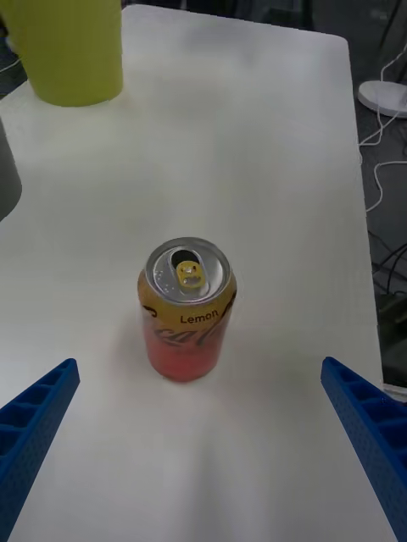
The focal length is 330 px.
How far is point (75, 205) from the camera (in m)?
0.42
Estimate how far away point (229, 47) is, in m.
0.79
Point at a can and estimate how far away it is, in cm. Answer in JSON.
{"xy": [186, 300], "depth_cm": 20.2}
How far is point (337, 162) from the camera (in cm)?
52.4
